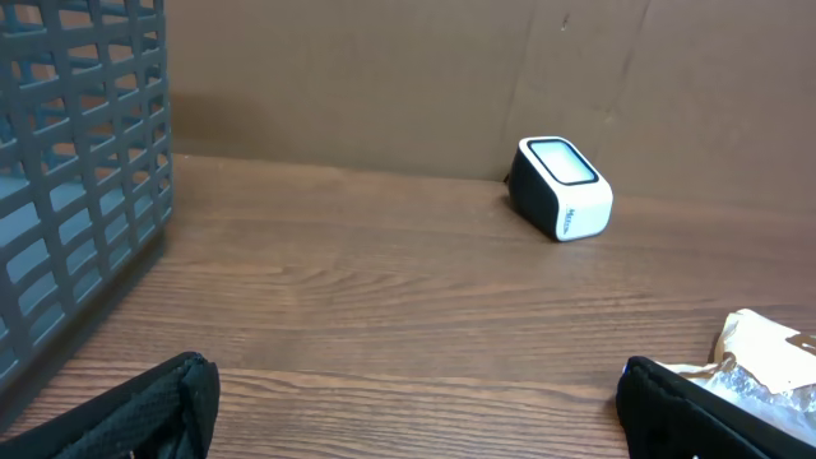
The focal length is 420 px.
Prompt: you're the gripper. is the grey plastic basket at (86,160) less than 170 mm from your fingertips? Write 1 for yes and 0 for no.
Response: 0

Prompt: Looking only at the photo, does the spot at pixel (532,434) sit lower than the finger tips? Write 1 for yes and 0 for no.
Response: 1

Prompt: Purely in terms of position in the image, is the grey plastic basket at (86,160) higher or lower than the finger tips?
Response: higher

